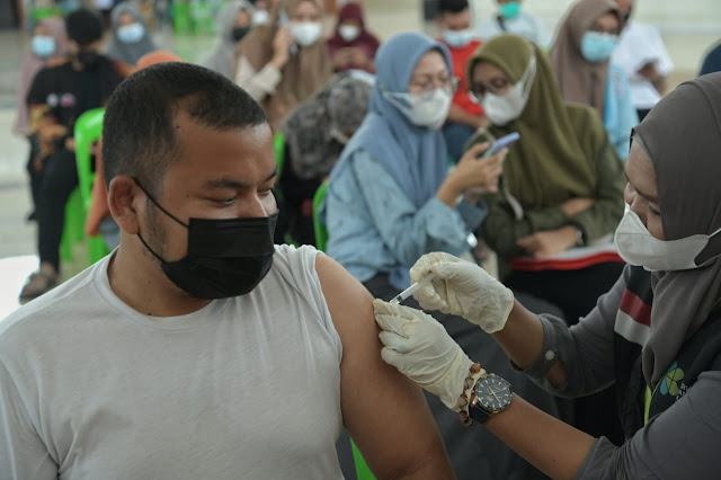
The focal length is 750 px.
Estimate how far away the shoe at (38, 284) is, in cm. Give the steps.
Edge pixels: (18, 297), (58, 276)
Actual span across the view ≈ 23.9 cm
Apparent span = √((58 − 18)² + (297 − 276)²) = 45 px
Distance = focal length × actual span / apparent span = 750 × 23.9 / 45 = 398.3 cm
